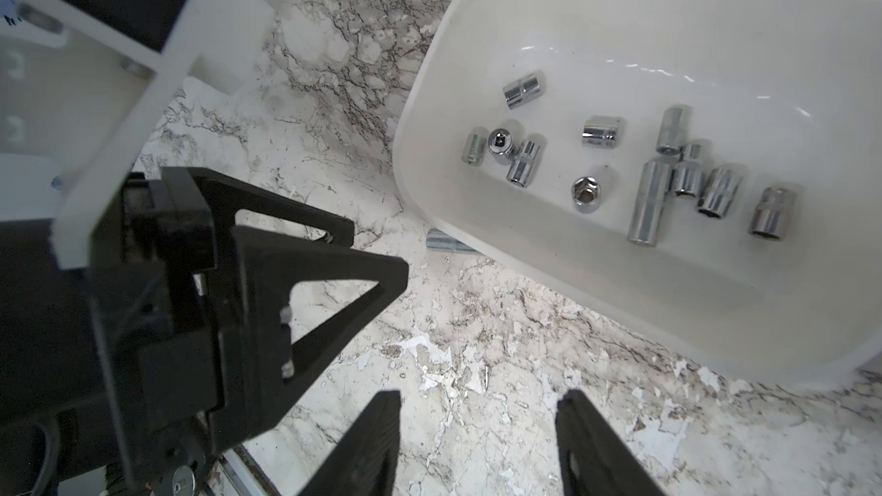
Q1. How far in front of the end effector tip, along its axis, is the small chrome steel socket at (x=777, y=202)? Give it in cm.
A1. 10

Q2. Looking at the image, does the small chrome steel socket at (x=777, y=202) sit to the right of the end effector?
A2. yes

